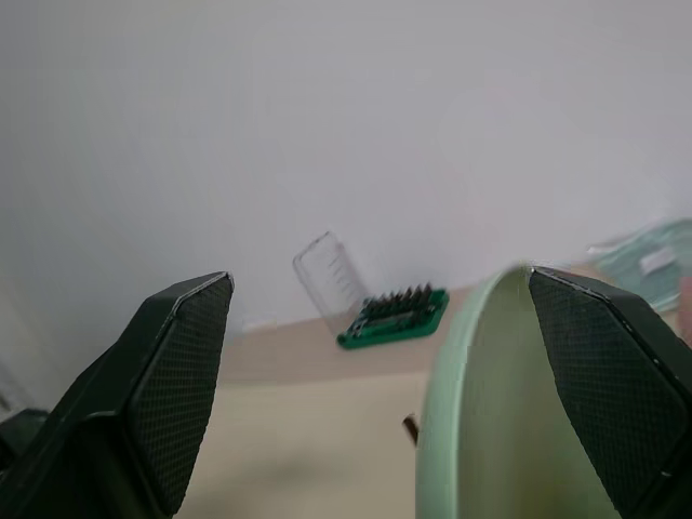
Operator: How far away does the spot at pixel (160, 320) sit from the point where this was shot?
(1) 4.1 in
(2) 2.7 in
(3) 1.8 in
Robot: 2
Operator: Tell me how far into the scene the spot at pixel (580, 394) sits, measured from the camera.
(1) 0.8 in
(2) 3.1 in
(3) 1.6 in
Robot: 2
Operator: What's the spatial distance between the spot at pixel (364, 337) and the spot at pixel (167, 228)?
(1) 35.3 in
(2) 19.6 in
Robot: 2
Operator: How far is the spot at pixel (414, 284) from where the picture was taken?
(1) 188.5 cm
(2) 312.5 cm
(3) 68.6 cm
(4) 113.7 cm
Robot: 3
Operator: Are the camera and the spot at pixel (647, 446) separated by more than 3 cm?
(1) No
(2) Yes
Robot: 2
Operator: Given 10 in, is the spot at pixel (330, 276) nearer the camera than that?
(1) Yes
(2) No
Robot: 2
